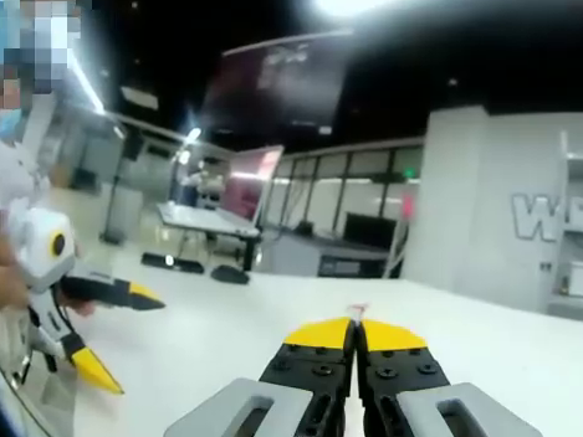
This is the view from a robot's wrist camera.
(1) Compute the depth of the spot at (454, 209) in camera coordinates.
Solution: 2407 millimetres
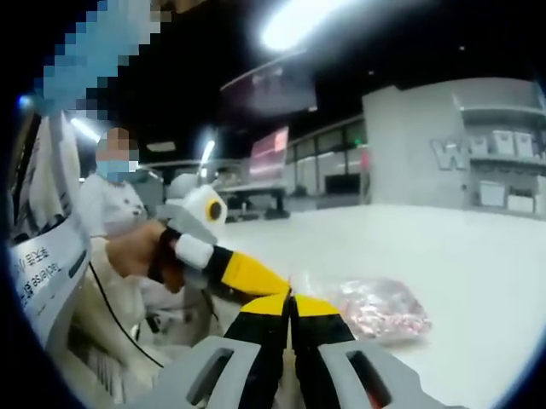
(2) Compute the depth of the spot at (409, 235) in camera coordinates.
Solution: 365 millimetres
